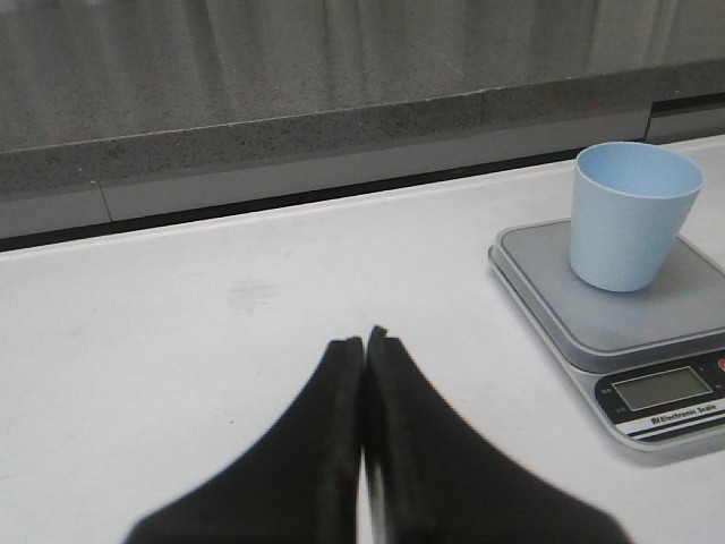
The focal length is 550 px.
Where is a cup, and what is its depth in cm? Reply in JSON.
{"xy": [625, 214], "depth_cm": 34.6}
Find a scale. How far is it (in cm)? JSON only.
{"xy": [668, 385], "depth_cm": 34.2}
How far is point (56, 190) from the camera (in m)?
0.511
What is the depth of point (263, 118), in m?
0.516
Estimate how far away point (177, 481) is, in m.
0.321
